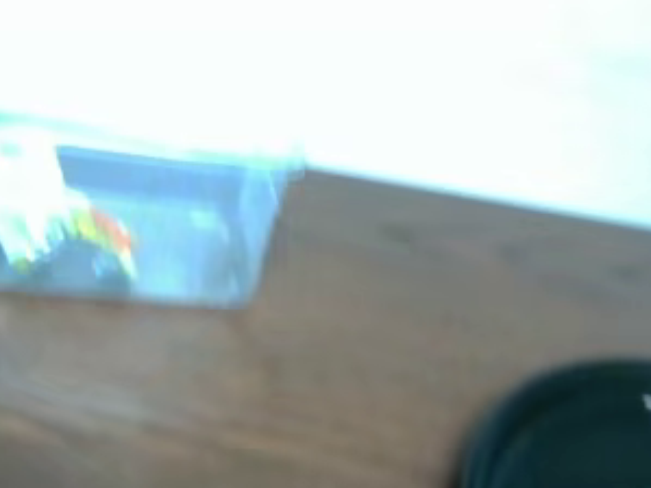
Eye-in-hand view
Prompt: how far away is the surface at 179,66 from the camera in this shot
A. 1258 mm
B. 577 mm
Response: B

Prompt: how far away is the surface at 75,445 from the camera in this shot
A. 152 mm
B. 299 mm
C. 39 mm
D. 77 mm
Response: B

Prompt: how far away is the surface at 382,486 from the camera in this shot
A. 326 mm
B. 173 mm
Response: A

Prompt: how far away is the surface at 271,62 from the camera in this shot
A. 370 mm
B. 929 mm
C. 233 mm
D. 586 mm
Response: D

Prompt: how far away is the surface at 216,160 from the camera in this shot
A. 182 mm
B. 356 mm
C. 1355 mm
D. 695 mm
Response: B

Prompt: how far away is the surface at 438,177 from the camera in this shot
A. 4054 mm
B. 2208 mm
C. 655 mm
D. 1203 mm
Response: C

